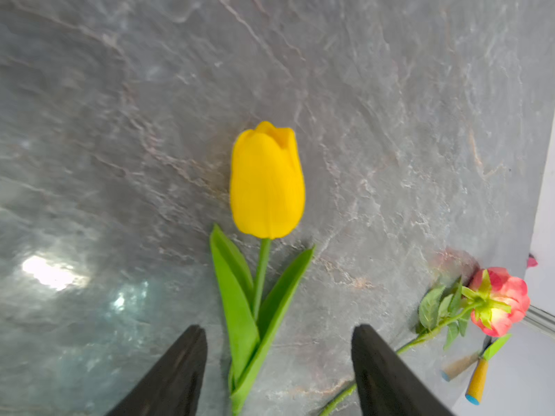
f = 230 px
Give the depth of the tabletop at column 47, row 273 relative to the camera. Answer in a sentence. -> I'd estimate 88mm.
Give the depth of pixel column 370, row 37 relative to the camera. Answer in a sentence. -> I'd estimate 129mm.
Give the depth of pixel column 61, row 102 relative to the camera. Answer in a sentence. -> I'd estimate 75mm.
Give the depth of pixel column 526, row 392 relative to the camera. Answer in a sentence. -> I'd estimate 583mm.
